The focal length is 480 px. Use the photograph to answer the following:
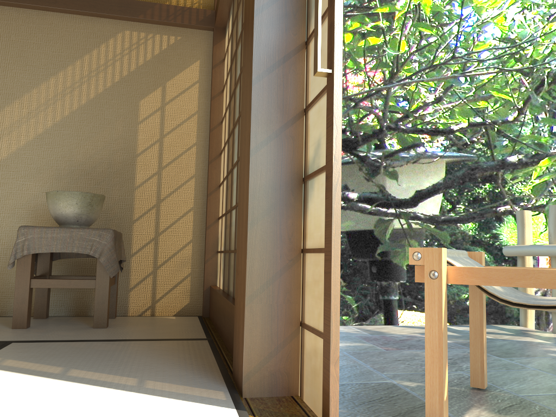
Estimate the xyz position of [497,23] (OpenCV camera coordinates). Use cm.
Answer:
(326, -276, 716)

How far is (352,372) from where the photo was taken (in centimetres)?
237

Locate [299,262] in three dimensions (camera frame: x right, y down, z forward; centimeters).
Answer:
(8, 18, 164)

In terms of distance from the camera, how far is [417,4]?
792cm

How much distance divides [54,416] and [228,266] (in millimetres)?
1589

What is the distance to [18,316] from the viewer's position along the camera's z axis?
276cm

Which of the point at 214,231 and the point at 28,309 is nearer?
the point at 28,309

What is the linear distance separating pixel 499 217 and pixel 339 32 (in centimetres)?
628

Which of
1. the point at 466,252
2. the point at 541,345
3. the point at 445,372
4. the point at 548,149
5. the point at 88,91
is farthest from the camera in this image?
the point at 548,149

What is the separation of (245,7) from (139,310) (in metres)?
2.40

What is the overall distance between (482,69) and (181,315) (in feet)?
19.7

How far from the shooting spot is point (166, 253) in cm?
360

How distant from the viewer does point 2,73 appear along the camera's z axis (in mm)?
3473

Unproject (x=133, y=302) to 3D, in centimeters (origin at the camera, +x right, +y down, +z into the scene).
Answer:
(-105, 69, 352)

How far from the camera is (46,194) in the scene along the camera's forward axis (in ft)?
9.88

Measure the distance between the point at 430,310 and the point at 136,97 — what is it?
9.34ft

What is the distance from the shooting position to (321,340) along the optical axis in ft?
4.72

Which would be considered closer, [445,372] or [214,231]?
[445,372]

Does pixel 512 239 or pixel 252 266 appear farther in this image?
pixel 512 239

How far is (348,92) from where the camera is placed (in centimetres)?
837

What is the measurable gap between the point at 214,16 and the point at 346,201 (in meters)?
4.91

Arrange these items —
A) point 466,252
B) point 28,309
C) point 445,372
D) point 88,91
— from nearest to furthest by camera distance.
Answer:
point 445,372 → point 466,252 → point 28,309 → point 88,91

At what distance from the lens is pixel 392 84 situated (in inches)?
316
